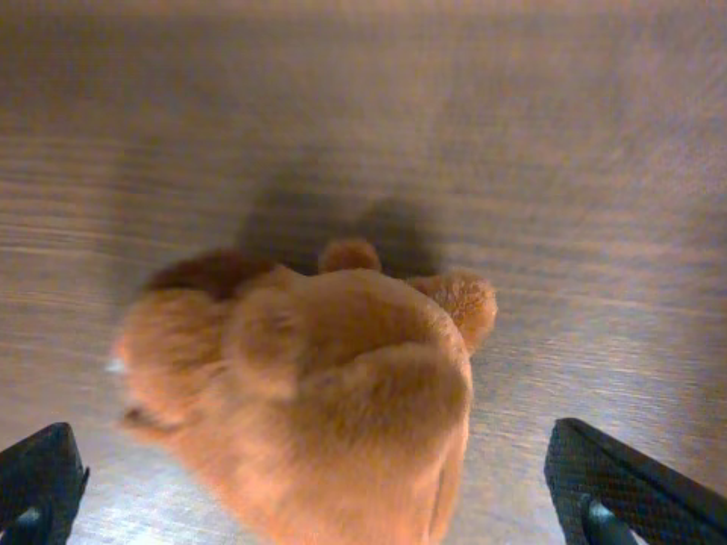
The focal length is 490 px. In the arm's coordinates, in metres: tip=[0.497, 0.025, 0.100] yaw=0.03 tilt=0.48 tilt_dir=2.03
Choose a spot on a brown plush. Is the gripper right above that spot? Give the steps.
Brown plush: pixel (299, 379)
Where the gripper would land: (341, 404)
Error right in the picture ~ -0.012 m
Error up in the picture ~ 0.005 m
Picture right, in the arm's axes = (cos(yaw), sin(yaw)) = (cos(0.03), sin(0.03)) = (1.000, 0.030)
Picture up, in the arm's axes = (-sin(yaw), cos(yaw)) = (-0.030, 1.000)
Move = error right * picture right + error up * picture up = -0.012 * (1.000, 0.030) + 0.005 * (-0.030, 1.000) = (-0.012, 0.005) m
Goal = tip + move = (0.497, 0.025) + (-0.012, 0.005) = (0.485, 0.030) m
Distance to move = sqrt((-0.012)**2 + 0.005**2) = 0.013 m
Lined up (within 0.02 m)? 0.013 < 0.02, so yes
